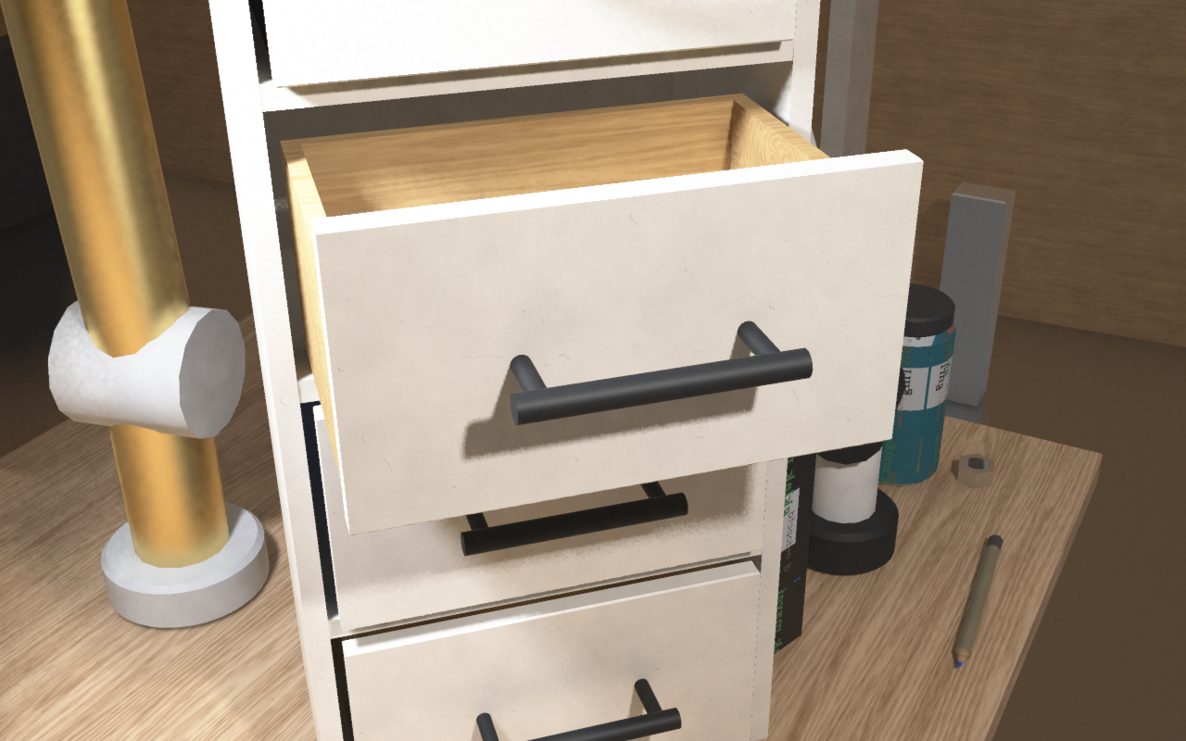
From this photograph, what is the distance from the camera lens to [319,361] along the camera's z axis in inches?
21.52

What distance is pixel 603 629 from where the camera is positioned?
700 millimetres

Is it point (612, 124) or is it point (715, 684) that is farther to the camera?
point (715, 684)

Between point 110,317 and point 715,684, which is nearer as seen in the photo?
point 715,684

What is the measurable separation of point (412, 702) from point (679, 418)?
0.261 metres

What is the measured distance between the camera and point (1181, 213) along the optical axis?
10.110ft

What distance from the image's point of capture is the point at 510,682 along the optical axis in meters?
0.698

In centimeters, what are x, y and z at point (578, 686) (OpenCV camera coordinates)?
(-0.8, 16.7, 71.3)

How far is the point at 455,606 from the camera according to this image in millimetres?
665

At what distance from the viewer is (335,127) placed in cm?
70.4

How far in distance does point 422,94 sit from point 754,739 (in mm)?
435

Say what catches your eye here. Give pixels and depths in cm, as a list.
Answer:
- pen (978, 599): 88.7 cm

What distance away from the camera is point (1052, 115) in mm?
3105

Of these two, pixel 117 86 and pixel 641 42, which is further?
pixel 117 86

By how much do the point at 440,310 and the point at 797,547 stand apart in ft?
1.402

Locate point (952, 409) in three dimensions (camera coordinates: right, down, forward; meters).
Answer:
(0.786, 0.086, 2.964)

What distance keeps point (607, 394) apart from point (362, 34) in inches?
7.12

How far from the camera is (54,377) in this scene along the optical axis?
0.818 meters
